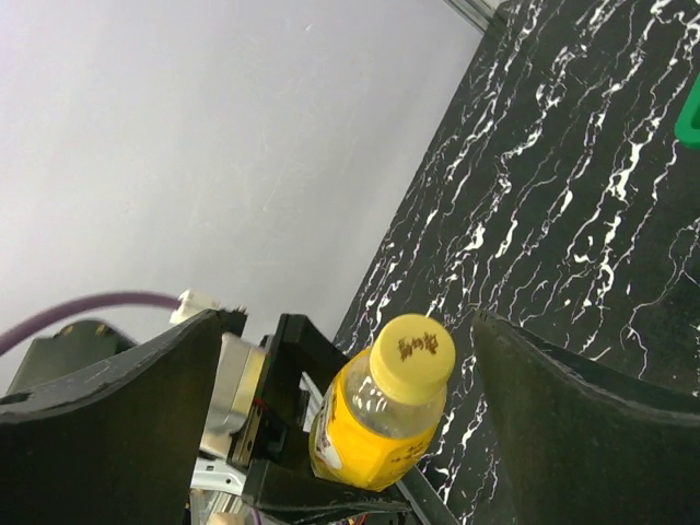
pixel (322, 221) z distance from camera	79.6 centimetres
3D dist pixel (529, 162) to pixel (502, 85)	18.3 centimetres
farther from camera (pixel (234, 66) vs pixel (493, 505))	pixel (234, 66)
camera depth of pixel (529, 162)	55.4 centimetres
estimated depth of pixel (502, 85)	66.3 centimetres
